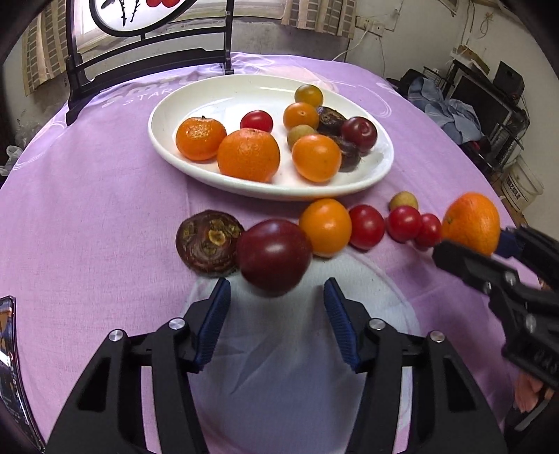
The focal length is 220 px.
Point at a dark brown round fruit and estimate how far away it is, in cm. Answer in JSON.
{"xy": [274, 251], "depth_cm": 10.2}
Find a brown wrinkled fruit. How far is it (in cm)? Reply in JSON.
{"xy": [206, 238], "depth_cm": 11.7}
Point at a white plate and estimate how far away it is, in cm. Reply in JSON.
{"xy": [224, 98], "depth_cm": 23.9}
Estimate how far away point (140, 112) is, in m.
0.22
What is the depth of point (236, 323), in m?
0.11
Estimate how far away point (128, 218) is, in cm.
13.8
